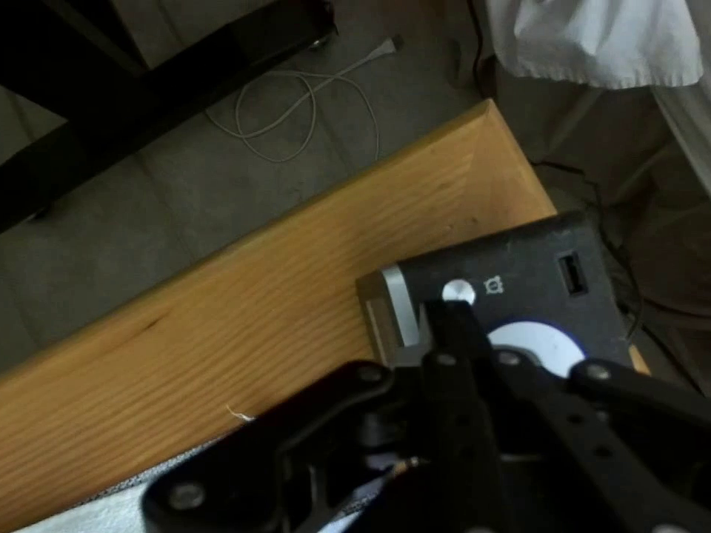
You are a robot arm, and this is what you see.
(1) Is the large pale disc at (540, 342) nearer to the camera than the spot at (524, 130), or the other way round?
Solution: The large pale disc at (540, 342), by the look of it.
(2) Pick the nearer of the small silver button at (459, 289) and the spot at (244, 99).
Solution: It looks like the small silver button at (459, 289) is nearer.
(3) From this vantage point, how far off is the black alarm at (524, 255) in cm?
Solution: That's 17.3 centimetres.
(4) Does the spot at (397, 399) appear closer to the camera than the spot at (328, 300) in this picture?
Solution: Yes.
